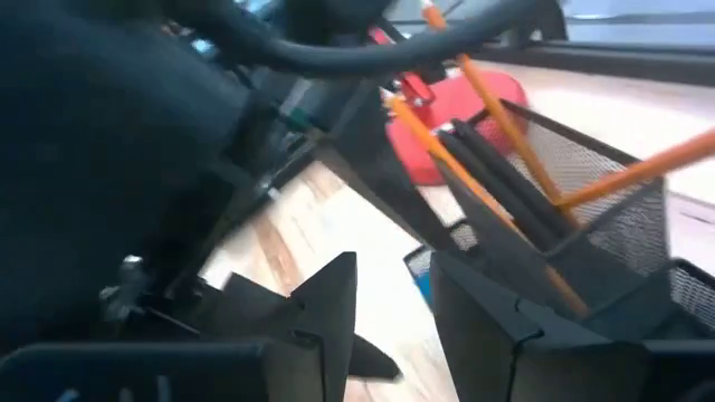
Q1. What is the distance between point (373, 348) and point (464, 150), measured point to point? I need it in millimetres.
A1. 119 mm

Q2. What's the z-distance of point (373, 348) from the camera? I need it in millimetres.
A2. 132 mm

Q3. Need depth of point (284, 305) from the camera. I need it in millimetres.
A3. 72 mm

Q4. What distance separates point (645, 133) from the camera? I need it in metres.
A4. 0.262 m

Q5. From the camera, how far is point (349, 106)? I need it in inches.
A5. 3.8 in

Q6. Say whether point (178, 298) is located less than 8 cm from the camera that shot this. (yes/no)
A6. no

